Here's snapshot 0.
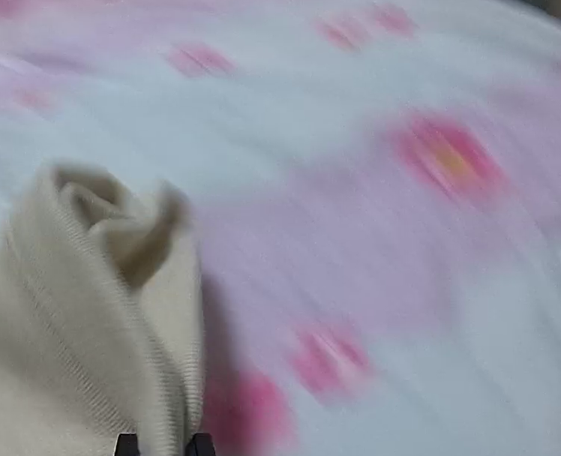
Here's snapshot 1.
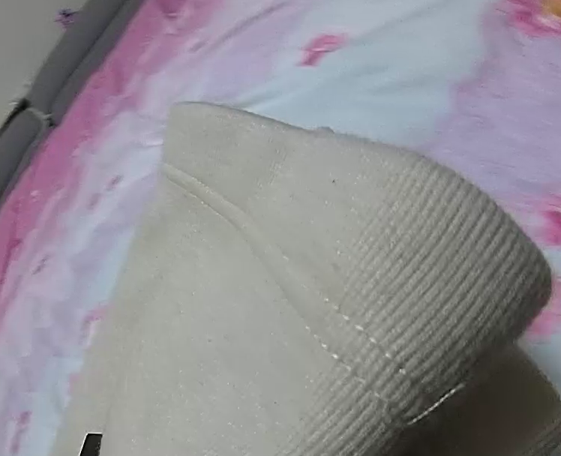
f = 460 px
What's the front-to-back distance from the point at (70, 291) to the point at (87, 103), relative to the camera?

92.4 centimetres.

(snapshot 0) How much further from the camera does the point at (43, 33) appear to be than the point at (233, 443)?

40.2 centimetres farther.

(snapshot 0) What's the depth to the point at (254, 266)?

Maybe 25.2 centimetres.

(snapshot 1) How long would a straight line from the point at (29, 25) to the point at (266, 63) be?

Best guess: 204.1 centimetres.

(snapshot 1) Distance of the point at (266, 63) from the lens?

About 51.8 centimetres.

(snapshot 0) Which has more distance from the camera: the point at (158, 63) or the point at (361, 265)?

The point at (158, 63) is further.

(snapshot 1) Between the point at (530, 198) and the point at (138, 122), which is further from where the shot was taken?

I think the point at (138, 122).

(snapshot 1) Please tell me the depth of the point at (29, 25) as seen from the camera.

Approximately 193.7 centimetres.

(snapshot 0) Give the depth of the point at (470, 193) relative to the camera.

The point at (470, 193) sits about 28.7 centimetres away.

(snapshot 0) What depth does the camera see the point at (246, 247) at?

That's 26.1 centimetres.

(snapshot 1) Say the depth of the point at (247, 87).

The depth is 52.0 centimetres.

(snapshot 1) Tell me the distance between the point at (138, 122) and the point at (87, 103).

Approximately 84.2 centimetres.

